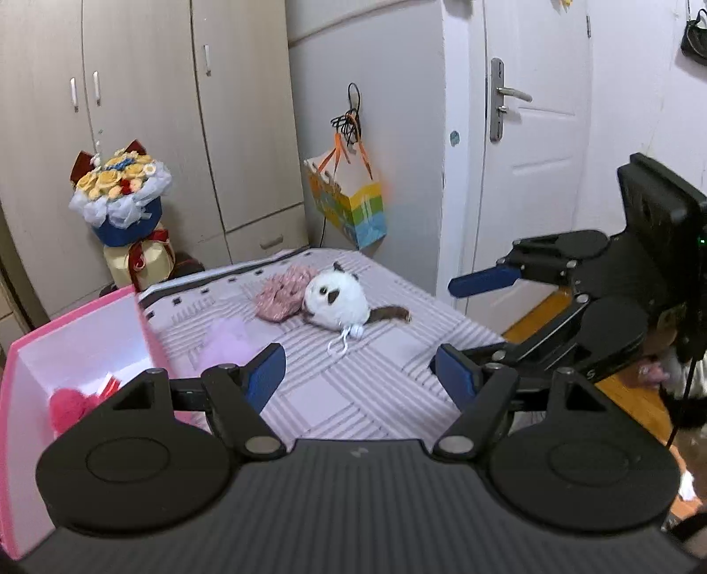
Tell me the distance between the camera and the spot at (x=195, y=299). (Unit: cm) Tell me briefly.
50.4cm or so.
depth of the spot at (x=355, y=173)
(Unit: cm) Tell me briefly.
86.4cm or so.
Between the spot at (x=441, y=259) and the spot at (x=237, y=342), which is at greater depth? Tell me briefly.
Probably the spot at (x=441, y=259).
the spot at (x=496, y=91) further from lens than the spot at (x=551, y=243)
Return a boolean.
true
